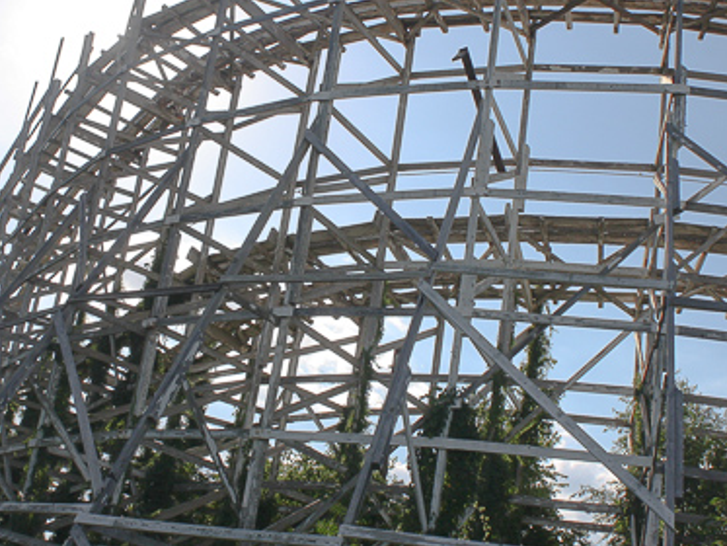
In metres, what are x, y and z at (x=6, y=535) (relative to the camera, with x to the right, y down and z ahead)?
(-3.74, 2.74, 10.56)

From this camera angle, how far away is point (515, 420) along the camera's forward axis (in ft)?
45.2

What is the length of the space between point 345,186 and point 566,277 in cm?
501

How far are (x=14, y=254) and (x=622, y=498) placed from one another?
9.52 metres

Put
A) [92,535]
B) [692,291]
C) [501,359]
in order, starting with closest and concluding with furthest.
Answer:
[501,359], [92,535], [692,291]

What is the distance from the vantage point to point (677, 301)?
9743 millimetres

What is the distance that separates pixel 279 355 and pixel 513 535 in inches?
131

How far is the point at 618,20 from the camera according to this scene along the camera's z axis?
1418 cm

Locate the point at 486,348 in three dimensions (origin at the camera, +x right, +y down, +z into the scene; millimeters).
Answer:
(1138, 696, 9473)

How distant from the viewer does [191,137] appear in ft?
43.6

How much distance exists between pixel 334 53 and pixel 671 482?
21.0ft

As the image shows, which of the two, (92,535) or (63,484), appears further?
(63,484)

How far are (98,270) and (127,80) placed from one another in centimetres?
550

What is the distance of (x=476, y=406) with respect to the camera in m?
11.8

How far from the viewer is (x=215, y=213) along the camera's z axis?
39.8 feet

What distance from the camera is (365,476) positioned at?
8.70m

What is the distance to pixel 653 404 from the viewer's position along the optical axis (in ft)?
34.1

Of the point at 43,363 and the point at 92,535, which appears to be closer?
the point at 92,535

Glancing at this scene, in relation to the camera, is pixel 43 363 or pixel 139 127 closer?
pixel 43 363

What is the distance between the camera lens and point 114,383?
48.9 feet

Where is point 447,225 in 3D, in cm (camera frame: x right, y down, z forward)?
(84, -48, 1021)

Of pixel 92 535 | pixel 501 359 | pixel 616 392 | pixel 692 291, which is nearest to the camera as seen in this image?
pixel 501 359

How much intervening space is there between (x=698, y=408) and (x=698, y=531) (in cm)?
485
